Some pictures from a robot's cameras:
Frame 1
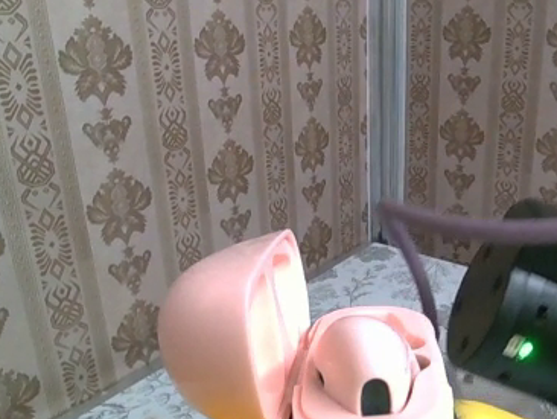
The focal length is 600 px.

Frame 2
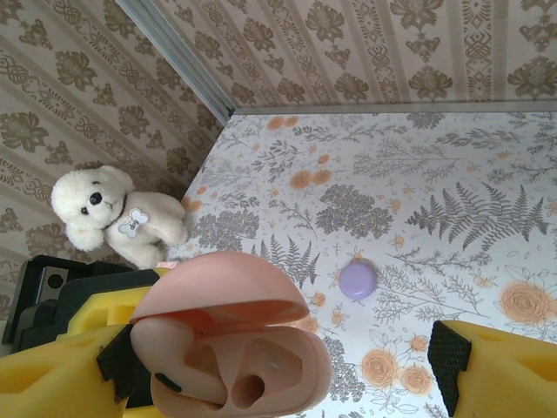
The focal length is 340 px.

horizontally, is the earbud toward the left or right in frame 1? right
